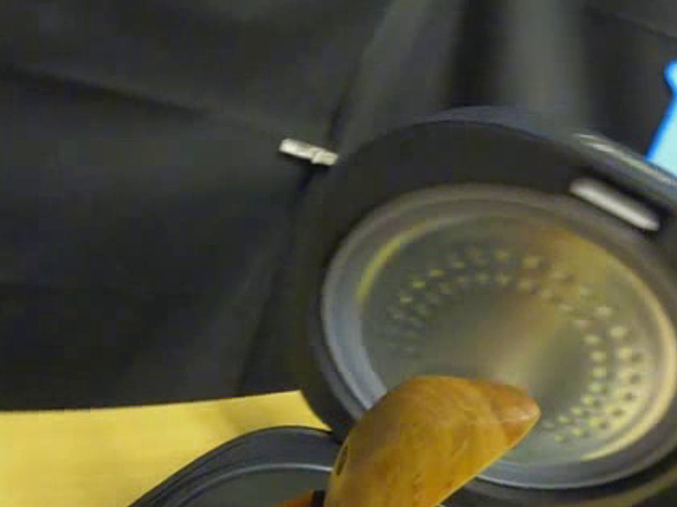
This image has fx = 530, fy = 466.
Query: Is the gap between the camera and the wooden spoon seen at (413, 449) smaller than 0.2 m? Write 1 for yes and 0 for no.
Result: 1
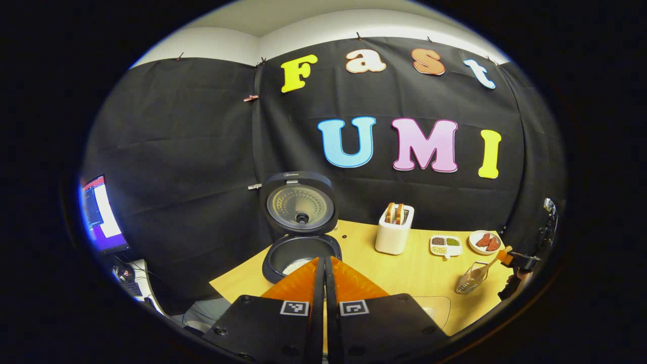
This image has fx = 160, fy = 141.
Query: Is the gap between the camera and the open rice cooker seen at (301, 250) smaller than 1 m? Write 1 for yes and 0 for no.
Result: 1
